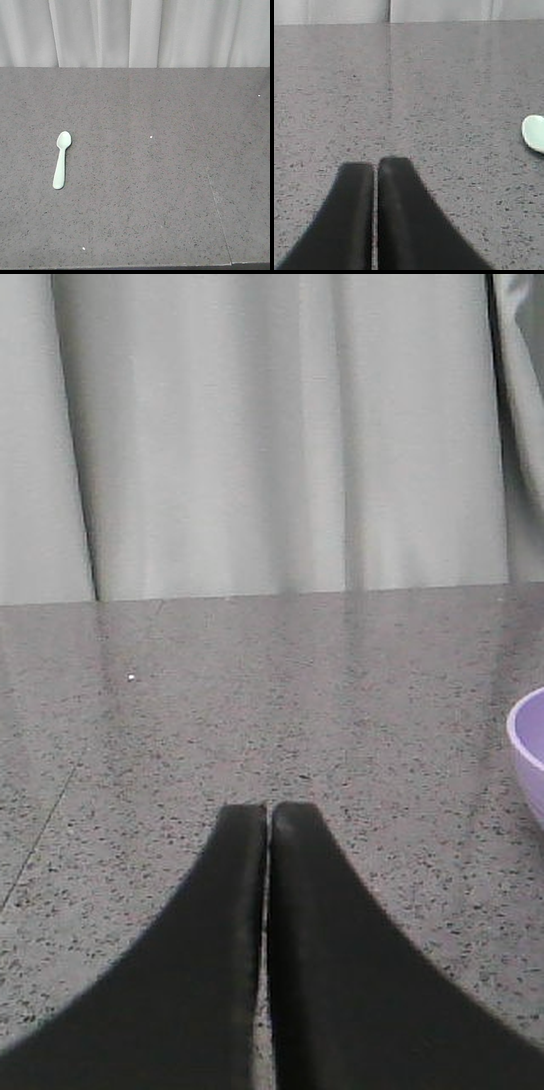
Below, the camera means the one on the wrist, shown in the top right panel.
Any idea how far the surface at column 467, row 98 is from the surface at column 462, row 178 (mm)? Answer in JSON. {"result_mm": 138}
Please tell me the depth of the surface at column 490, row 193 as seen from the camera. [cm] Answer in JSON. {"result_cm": 38.2}
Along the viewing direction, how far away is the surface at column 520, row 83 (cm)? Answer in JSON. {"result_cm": 55.7}
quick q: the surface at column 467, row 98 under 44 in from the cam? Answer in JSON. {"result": true}
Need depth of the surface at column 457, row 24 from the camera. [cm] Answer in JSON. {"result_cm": 73.5}
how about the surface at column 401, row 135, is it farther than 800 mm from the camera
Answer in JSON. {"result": false}
